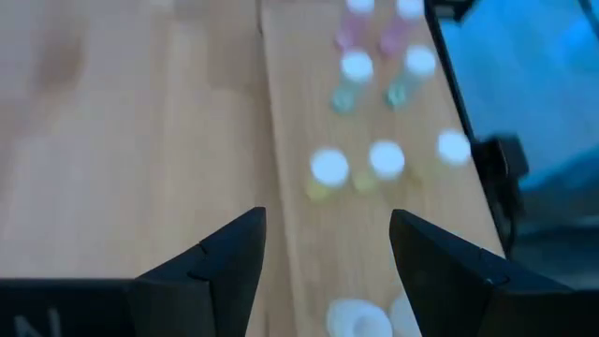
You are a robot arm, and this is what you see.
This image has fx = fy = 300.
Input: In the camera view, does sliding the pale round cap at (421, 62) toward the white cap at (329, 167) mean moving it right or left?
Output: left
Input: Which arrow key, right or left, moves a cursor on this image from the white cap at (329, 167) toward the pale round cap at (421, 62)?
Output: right
